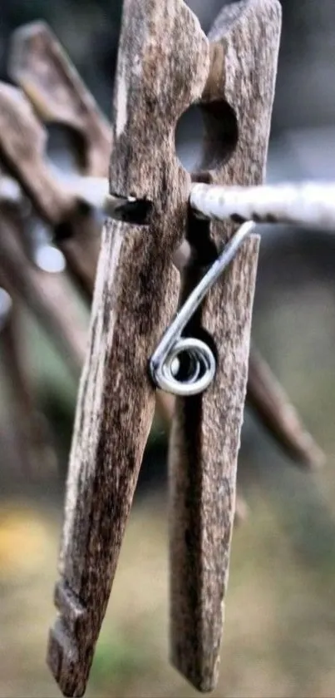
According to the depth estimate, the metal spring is 116 millimetres from the camera.
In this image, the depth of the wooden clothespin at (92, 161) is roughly 165 millimetres.
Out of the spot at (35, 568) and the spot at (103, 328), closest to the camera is the spot at (103, 328).
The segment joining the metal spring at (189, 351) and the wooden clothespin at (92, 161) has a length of 58 millimetres.
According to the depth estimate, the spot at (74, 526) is 117 millimetres from the camera.
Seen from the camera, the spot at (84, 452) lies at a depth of 115 millimetres.
